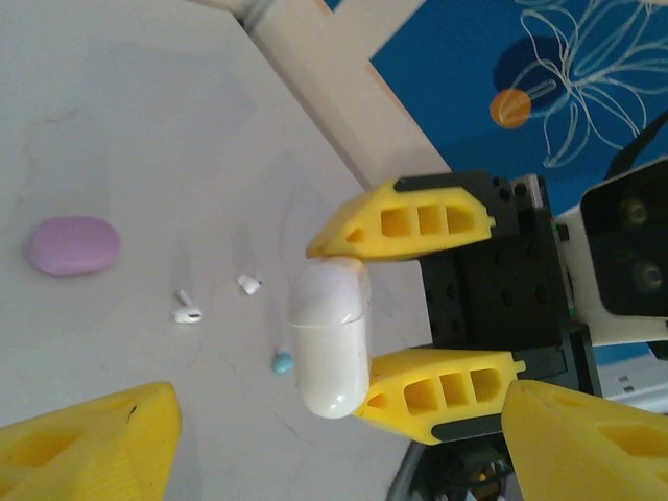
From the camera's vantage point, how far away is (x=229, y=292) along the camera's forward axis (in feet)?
1.328

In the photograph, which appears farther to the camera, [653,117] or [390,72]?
[390,72]

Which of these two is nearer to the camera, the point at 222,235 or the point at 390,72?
the point at 222,235

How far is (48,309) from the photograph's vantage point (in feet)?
0.939

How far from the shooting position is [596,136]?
0.619 meters

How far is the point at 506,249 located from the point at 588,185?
58.6 centimetres

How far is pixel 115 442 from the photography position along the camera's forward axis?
0.220 ft

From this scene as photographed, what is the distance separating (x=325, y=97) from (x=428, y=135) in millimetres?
221

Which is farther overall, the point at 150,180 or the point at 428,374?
the point at 150,180

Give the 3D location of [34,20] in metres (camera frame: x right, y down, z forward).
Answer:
(-0.310, -0.235, 0.420)

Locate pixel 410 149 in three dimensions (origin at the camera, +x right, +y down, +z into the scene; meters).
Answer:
(0.139, -0.181, 0.755)

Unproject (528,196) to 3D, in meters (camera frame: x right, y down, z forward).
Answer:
(0.079, -0.021, 0.166)

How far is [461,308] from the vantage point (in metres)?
0.186

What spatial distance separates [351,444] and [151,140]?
38.1cm

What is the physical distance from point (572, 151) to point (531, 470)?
26.74 inches

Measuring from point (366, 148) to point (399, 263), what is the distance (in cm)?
24.9

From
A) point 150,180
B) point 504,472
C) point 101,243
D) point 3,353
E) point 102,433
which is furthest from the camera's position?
point 504,472

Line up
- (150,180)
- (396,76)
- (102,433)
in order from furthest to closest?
(396,76), (150,180), (102,433)

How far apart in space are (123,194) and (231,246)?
0.378 ft

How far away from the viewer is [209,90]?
0.571 m

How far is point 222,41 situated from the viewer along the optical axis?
674 mm

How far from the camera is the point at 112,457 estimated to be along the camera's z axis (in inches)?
2.59

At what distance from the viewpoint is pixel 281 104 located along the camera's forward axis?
69.7cm
